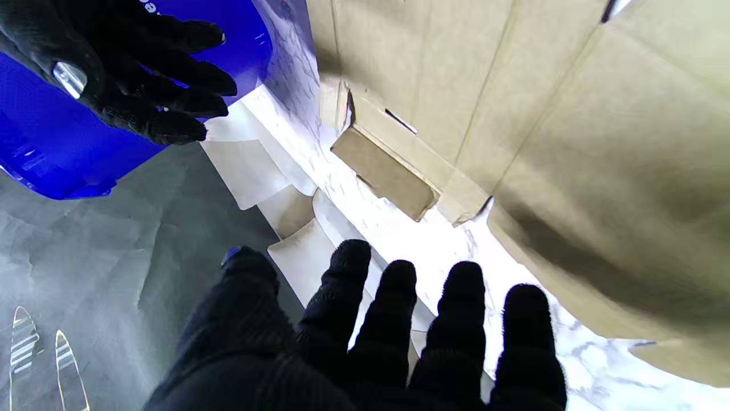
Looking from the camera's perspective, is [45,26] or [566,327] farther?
[566,327]

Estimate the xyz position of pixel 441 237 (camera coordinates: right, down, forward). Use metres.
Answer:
(0.074, 0.017, 0.277)

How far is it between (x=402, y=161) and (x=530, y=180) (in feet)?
0.36

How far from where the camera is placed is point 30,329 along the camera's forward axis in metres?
0.65

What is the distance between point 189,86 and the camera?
0.757ft

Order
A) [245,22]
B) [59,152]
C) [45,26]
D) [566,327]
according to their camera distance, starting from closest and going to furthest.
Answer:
[45,26]
[566,327]
[59,152]
[245,22]

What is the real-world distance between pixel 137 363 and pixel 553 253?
29.88 inches

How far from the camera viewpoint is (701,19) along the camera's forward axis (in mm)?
76

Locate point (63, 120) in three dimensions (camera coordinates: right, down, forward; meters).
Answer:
(-0.240, -0.079, 0.249)

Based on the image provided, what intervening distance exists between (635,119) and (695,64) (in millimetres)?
21

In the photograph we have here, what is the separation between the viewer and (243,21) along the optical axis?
0.30 meters

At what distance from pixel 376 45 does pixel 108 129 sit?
0.25 metres

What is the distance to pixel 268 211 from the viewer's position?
80.1cm

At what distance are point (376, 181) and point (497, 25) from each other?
0.451ft

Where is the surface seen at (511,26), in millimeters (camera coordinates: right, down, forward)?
(57, -72, 116)

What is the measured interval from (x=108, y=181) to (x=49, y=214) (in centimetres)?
63.7

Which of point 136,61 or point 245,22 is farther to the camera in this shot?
point 245,22

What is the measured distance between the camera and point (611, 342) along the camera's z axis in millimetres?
177

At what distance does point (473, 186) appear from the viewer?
194 millimetres

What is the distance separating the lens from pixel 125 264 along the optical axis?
0.70m

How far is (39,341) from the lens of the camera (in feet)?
2.10

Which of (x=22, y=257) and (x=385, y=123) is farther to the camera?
(x=22, y=257)

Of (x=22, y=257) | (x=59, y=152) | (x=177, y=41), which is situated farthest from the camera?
(x=22, y=257)
